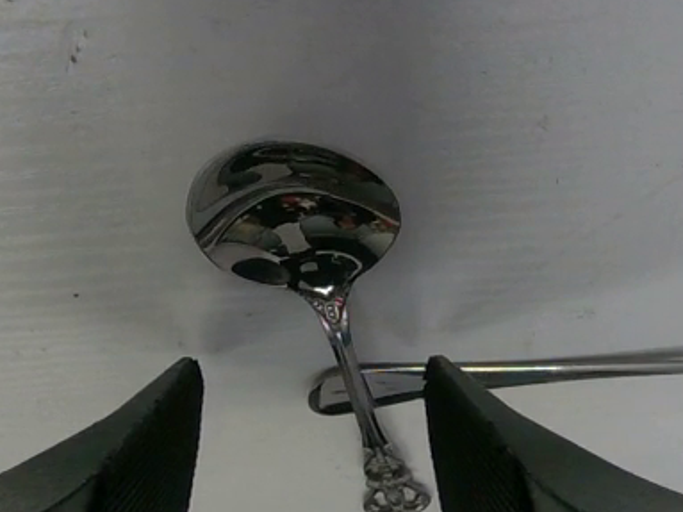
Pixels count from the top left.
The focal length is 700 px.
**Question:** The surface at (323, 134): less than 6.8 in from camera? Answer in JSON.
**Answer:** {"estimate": true}

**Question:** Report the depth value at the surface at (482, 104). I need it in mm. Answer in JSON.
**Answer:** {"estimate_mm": 116}

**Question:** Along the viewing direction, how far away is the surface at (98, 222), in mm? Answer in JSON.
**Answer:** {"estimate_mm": 126}

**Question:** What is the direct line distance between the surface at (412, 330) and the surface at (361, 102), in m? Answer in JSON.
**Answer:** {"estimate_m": 0.061}

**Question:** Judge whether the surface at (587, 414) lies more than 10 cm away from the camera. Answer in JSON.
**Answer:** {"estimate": true}

